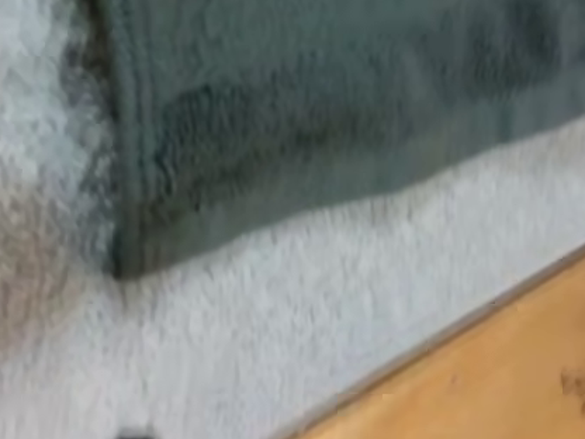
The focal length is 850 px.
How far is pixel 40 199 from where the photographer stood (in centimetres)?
15.8

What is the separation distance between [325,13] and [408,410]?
0.423 feet

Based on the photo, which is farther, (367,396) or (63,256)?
(367,396)

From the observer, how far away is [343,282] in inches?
8.93

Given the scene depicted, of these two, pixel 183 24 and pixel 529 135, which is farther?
pixel 529 135

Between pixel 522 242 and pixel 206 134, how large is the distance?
0.15m

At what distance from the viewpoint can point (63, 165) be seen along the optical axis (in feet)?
0.52

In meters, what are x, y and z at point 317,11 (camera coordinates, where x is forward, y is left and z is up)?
(0.194, -0.006, 0.047)

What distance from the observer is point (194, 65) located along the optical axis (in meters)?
0.17

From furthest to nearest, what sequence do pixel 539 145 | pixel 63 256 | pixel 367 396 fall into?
pixel 539 145, pixel 367 396, pixel 63 256

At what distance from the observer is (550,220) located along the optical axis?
30.2cm

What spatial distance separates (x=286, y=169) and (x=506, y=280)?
12.4 cm

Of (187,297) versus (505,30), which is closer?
(187,297)

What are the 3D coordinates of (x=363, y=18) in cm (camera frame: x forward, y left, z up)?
(20.5, -1.7, 4.8)

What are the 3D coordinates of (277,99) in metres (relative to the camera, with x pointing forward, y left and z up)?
(0.189, 0.003, 0.027)

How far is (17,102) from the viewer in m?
0.15

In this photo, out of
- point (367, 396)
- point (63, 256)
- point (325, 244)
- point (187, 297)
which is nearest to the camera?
point (63, 256)

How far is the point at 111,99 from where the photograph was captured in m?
0.16

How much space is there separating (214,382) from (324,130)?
64 millimetres

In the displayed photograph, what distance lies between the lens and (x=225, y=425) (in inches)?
8.19

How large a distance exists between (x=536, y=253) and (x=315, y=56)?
142 millimetres

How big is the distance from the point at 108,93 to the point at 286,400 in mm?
97

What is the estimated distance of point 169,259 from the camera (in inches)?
7.05
